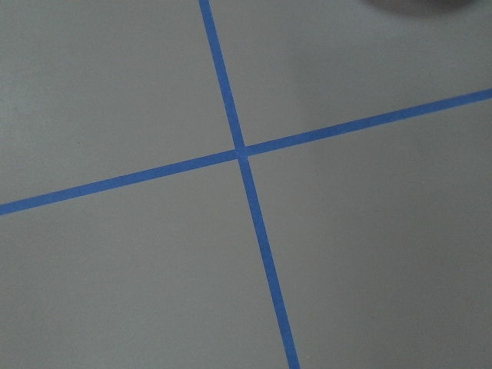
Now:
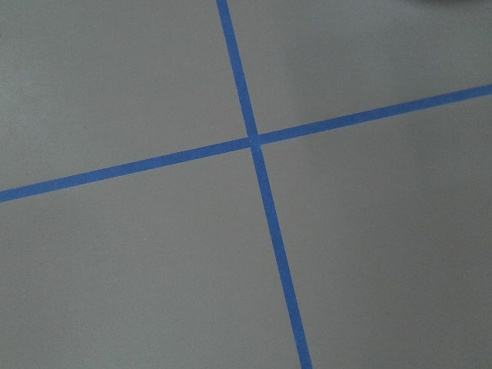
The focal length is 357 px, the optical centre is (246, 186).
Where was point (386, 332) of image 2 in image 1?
[370, 334]
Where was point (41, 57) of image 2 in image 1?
[36, 75]
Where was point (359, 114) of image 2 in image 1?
[341, 125]
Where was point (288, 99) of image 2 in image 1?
[273, 112]
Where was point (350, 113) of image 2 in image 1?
[333, 124]
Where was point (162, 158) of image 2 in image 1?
[153, 171]
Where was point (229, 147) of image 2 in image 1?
[217, 159]
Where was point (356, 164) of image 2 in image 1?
[339, 174]
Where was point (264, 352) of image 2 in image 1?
[253, 356]
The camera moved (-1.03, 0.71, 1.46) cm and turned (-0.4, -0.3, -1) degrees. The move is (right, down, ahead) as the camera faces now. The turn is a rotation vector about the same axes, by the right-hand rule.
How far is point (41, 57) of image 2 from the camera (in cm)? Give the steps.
Match in image 1: (36, 75)
Lens distortion: small
Corrected for the turn = (36, 75) rotated by (0.4, 0.3, 1) degrees = (40, 69)
Parallax in y = 69 - 57 = 12 px
Pixels from centre = 69 - 186 = -117 px
Depth = (focal length * move down - pixels from centre * move ahead) / parallax = (357 * 0.71 - (-117) * 1.46) / 12 = (253.47 - (-170.82)) / 12 = 424.29 / 12 = 35.4 cm
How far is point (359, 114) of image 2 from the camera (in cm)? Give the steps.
Match in image 1: (341, 125)
Lens distortion: small
Corrected for the turn = (341, 125) rotated by (0.4, 0.3, 1) degrees = (344, 124)
Parallax in x = 344 - 359 = -15 px
Pixels from centre = 344 - 246 = 98 px
Depth = (focal length * move right - pixels from centre * move ahead) / parallax = (357 * (-1.03) - 98 * 1.46) / (-15) = (-367.71 - 143.08) / (-15) = -510.79 / (-15) = 34.1 cm
